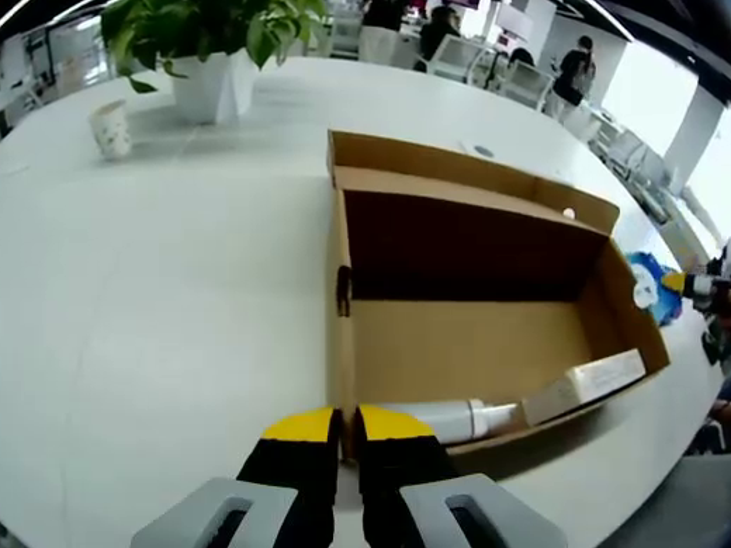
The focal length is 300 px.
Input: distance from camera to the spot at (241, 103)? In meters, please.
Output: That's 0.415 meters.
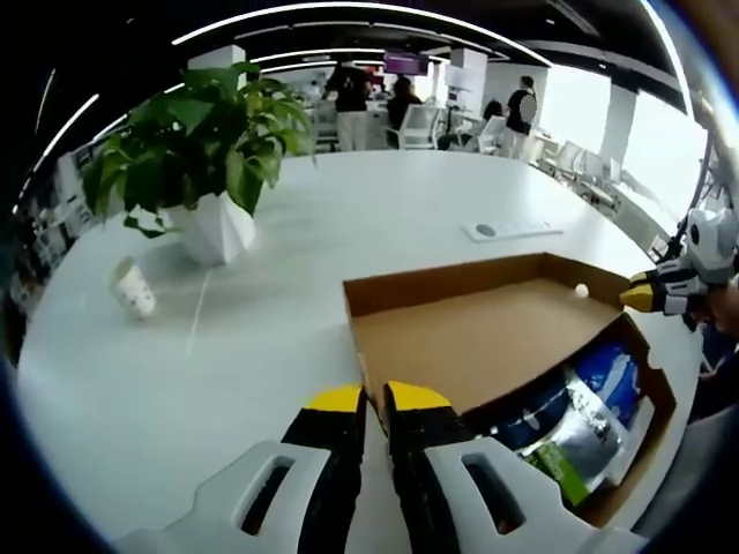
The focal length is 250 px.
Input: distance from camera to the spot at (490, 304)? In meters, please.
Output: That's 0.245 meters.
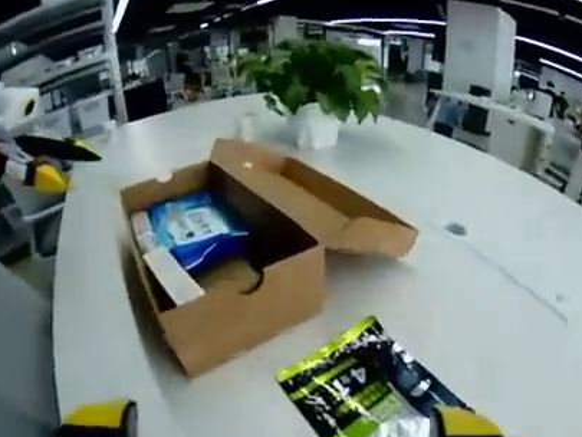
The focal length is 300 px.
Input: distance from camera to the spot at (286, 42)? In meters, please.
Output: That's 0.624 meters.
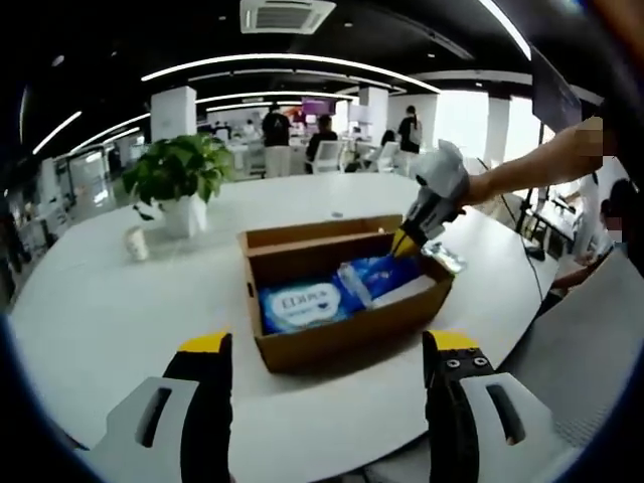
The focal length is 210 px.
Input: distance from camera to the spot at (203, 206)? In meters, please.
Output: That's 0.592 meters.
